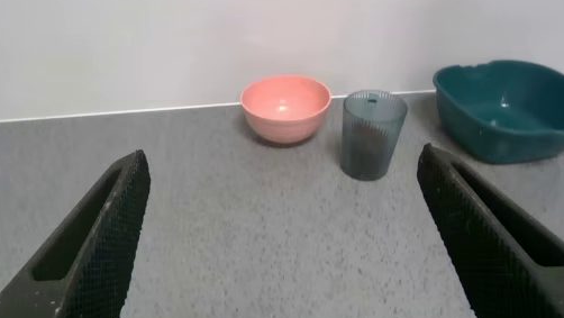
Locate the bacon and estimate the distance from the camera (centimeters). not in view
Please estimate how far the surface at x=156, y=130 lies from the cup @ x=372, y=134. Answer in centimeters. approximately 38.3cm
